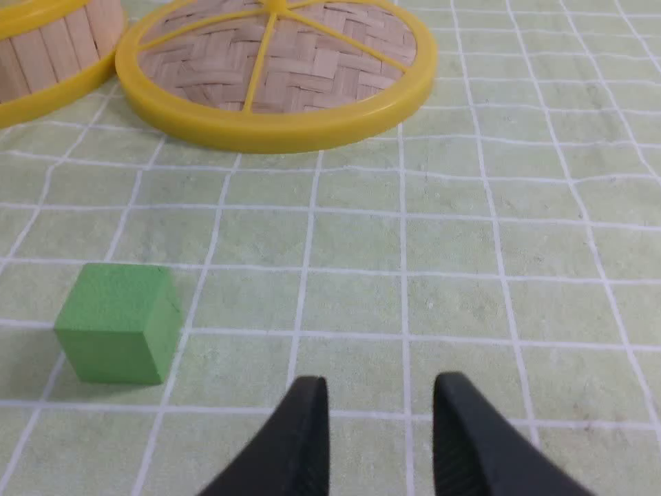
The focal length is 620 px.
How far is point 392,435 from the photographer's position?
9.24 inches

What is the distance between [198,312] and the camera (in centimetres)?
28.1

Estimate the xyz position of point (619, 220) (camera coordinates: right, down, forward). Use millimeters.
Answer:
(151, -15, 323)

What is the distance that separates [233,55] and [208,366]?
216mm

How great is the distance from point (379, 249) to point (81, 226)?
0.151 metres

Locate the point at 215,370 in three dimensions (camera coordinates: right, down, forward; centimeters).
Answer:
(-4.7, 5.1, 25.8)

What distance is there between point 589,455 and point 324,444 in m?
0.163

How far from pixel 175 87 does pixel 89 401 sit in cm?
20.7

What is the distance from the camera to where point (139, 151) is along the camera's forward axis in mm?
368

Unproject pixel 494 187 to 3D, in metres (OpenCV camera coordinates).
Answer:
(0.091, -0.034, 0.344)

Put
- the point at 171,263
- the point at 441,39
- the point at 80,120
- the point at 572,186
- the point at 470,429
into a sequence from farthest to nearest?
the point at 441,39 > the point at 80,120 > the point at 572,186 > the point at 171,263 > the point at 470,429

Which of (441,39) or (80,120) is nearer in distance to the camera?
(80,120)

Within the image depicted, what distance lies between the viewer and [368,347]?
10.44 inches

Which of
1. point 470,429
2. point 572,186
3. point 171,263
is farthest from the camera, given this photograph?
point 572,186

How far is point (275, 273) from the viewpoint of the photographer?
298mm

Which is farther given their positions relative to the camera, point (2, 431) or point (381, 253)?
point (381, 253)

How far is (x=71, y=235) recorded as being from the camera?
318 mm

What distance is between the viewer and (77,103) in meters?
0.405

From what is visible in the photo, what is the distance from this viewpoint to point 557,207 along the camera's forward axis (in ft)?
1.086

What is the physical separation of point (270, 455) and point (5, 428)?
0.197m

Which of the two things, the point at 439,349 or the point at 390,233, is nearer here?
the point at 439,349

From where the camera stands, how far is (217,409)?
0.245 metres

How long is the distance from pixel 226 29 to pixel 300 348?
0.241m
